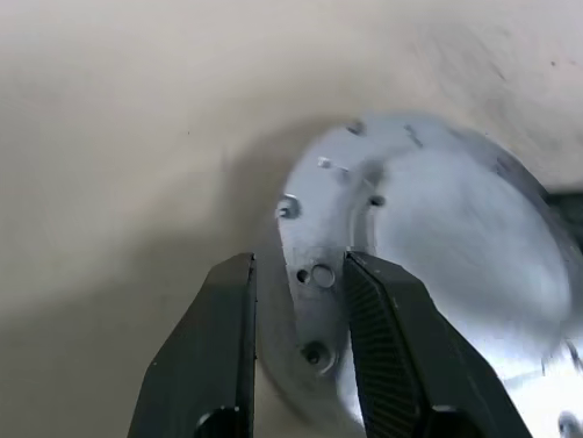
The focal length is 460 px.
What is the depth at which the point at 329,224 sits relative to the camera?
0.110 m

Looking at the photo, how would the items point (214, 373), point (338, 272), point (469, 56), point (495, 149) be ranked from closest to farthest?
point (214, 373) → point (338, 272) → point (495, 149) → point (469, 56)

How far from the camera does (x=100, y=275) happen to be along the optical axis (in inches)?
4.43

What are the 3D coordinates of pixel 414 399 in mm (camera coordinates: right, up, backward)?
(16, -24, -61)

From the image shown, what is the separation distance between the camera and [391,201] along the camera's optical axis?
11.5 cm

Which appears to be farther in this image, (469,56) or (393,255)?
(469,56)

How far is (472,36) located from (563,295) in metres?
0.151

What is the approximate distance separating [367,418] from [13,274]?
0.087 m

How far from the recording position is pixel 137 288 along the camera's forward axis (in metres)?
0.115

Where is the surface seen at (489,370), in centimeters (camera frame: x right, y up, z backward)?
(2.8, -2.1, -6.5)

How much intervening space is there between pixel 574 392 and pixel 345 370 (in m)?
0.060

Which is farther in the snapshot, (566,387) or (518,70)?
(518,70)

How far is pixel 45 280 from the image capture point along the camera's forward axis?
0.107 metres

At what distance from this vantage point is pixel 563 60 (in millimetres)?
252

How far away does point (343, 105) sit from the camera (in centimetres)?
17.1

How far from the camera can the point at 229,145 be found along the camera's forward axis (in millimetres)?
144

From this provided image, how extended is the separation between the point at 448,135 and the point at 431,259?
44mm
